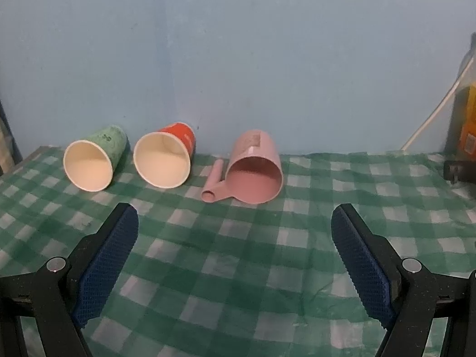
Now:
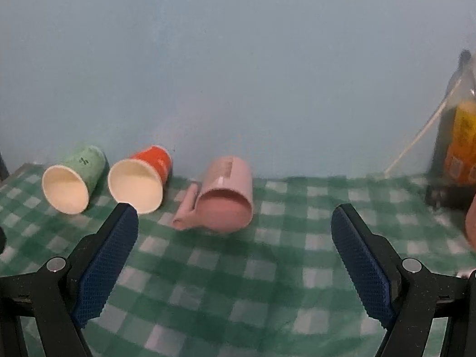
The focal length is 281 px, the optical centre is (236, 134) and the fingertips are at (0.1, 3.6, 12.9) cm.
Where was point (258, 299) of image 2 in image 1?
[293, 265]
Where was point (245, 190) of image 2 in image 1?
[274, 161]
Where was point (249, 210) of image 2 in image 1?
[279, 181]
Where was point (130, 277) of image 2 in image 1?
[159, 250]
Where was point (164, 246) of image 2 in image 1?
[193, 218]
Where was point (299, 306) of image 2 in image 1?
[334, 271]
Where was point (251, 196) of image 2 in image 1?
[280, 167]
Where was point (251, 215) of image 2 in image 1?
[280, 185]
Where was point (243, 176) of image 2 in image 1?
[271, 148]
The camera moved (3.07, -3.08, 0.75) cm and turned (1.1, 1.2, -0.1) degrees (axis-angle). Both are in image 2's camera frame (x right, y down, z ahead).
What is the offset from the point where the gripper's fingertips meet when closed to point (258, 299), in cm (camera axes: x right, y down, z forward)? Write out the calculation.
In image 1: (293, 265)
Lens distortion: too large to triangulate
Depth by eye ≈ 25.8 cm
Right of the camera ≈ 2.3 cm
Down from the camera ≈ 17.3 cm
Offset = (right, down, depth) − fingertips = (2.3, 17.3, 25.8) − (0.1, 3.6, 12.9) = (2.2, 13.7, 12.9) cm
Would the fingertips close on that exact spot? no
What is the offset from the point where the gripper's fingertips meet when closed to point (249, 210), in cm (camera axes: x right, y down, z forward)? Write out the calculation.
In image 1: (279, 181)
Lens distortion: small
Without the rotation = (279, 181) rotated by (-1.1, -1.2, 0.1) degrees = (273, 186)
Disparity in x = 273 − 249 = 24 px
Pixels from centre = 273 − 236 = 37 px
Depth = (focal length × move right − pixels from centre × move ahead) ÷ disparity = (281 × 3.07 − 37 × 0.75) ÷ 24 = (862.67 − 27.75) ÷ 24 = 834.92 ÷ 24 = 34.8 cm
Right of the camera ≈ 1.7 cm
Down from the camera ≈ 9.7 cm
Offset = (right, down, depth) − fingertips = (1.7, 9.7, 34.8) − (0.1, 3.6, 12.9) = (1.6, 6.1, 21.9) cm
Would the fingertips close on that exact spot? no
